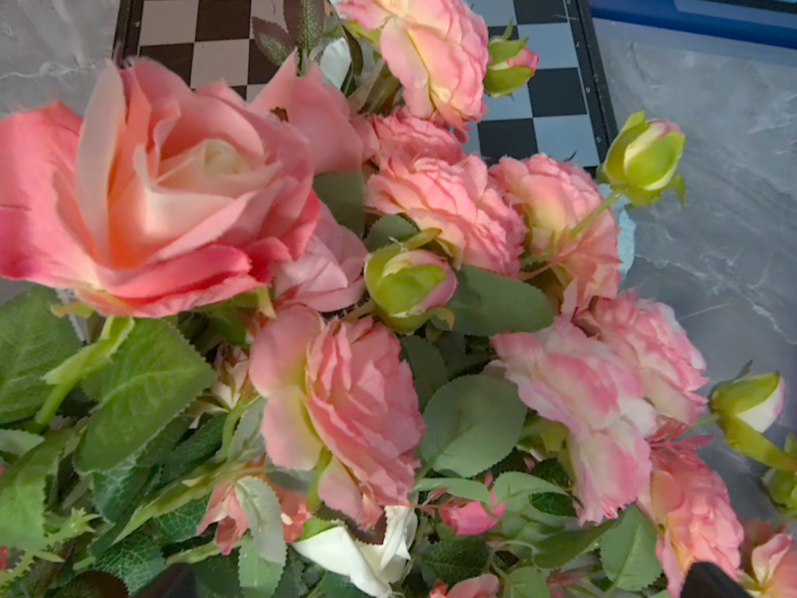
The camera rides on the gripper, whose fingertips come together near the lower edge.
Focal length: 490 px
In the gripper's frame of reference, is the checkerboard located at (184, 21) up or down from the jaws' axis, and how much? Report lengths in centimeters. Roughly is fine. Move 10 centimeters up.
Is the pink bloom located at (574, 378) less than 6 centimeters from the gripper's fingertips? no
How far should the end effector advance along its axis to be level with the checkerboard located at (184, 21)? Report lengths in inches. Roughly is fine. 12 inches from the fingertips.
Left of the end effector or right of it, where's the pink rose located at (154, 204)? Should be left.
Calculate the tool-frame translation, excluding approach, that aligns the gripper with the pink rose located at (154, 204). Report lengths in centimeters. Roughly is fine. Move 7 centimeters to the left and 6 centimeters up.
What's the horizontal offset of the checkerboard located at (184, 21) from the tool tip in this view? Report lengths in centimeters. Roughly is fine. Maybe 17 centimeters to the left.
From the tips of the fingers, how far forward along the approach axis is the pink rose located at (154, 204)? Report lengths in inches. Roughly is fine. Around 2 inches forward.
